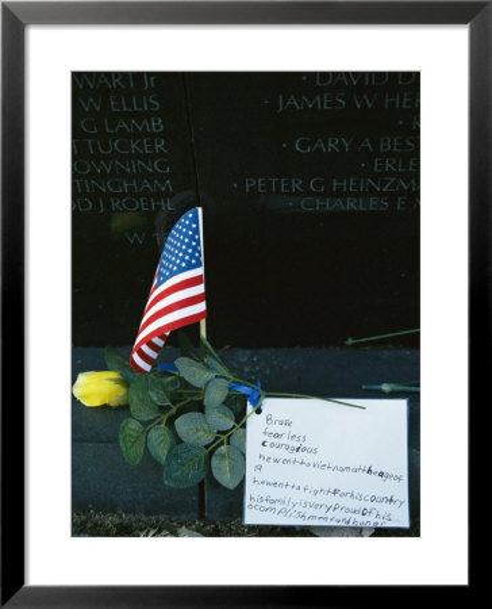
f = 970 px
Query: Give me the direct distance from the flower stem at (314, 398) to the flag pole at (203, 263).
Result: 156 mm
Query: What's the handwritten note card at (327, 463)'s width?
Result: 140 mm
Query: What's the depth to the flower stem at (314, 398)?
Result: 859 mm
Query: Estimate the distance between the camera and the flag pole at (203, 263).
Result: 873 mm
